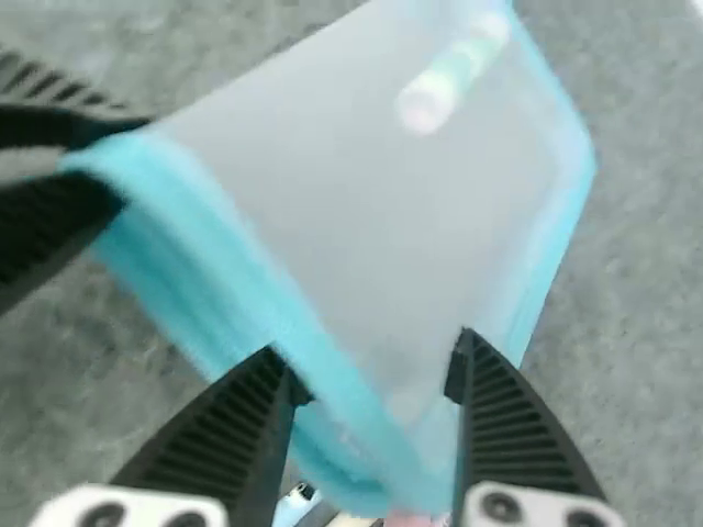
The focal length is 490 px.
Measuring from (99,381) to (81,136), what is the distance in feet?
0.361

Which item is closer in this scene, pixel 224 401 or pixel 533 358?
pixel 224 401

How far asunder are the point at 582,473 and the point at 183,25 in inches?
8.28

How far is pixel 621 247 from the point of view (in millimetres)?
266

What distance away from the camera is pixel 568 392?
246mm

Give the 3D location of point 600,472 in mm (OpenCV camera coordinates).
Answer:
(118, 104, 247)

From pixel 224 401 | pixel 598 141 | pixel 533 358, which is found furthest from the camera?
pixel 598 141

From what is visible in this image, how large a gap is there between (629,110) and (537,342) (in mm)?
143

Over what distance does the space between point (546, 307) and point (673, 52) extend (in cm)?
17.8

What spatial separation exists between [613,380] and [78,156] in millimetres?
255

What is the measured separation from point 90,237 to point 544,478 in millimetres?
95

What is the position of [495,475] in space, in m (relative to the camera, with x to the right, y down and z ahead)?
(0.021, 0.034, 0.080)

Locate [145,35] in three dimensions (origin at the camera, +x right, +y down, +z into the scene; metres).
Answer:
(-0.087, -0.091, 0.198)

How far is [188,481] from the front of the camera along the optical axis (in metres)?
0.078

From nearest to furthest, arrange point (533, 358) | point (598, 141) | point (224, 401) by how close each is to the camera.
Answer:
point (224, 401), point (533, 358), point (598, 141)

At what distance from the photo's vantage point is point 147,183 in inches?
3.95

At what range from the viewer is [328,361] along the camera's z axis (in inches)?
4.57

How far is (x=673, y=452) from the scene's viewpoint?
262mm

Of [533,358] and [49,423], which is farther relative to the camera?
[533,358]

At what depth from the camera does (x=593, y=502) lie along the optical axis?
7.3 centimetres

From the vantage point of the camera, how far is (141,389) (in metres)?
0.186

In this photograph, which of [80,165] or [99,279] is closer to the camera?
[80,165]

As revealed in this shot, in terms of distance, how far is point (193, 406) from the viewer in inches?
3.74
